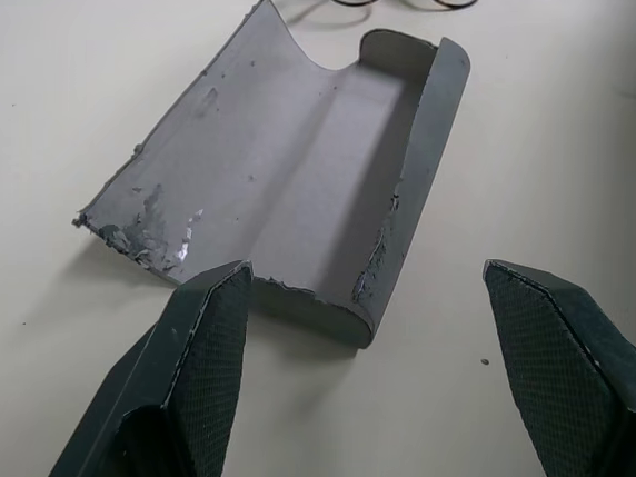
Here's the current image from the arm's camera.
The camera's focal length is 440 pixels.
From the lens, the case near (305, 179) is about 213 millimeters away.
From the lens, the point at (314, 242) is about 192 millimeters away.
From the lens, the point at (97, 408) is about 60 millimeters away.
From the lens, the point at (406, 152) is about 167 millimeters away.
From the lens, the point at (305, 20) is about 287 millimeters away.
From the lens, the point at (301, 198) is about 206 millimeters away.
